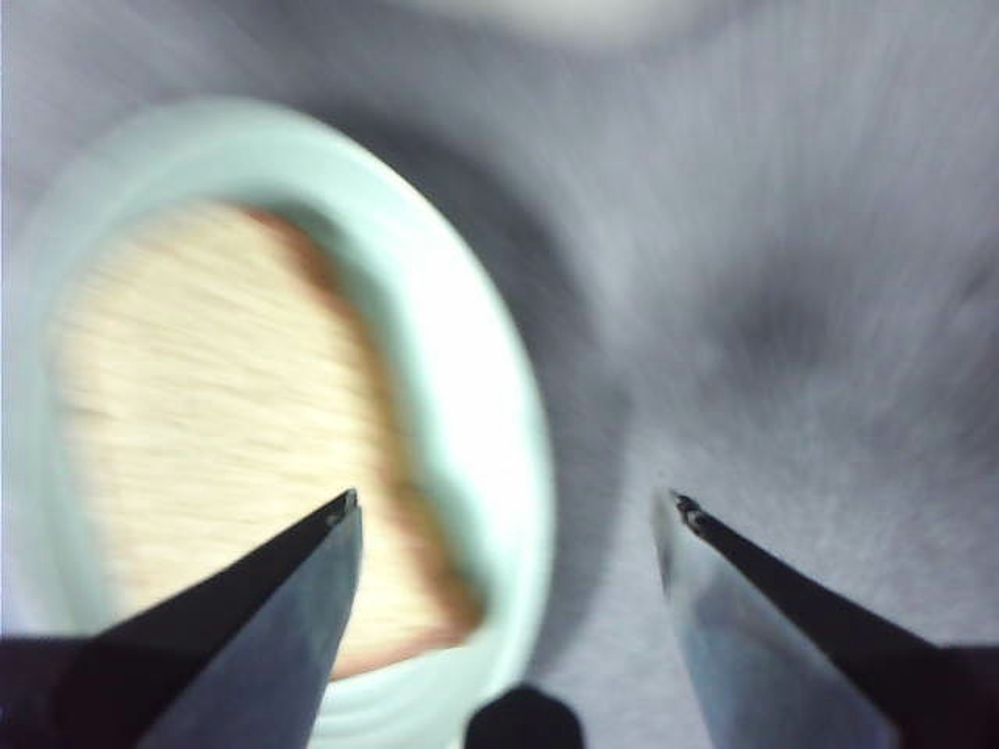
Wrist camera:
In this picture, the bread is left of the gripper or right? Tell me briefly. Left for the bread.
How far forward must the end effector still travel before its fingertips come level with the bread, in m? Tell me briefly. About 0.086 meters, forward only.
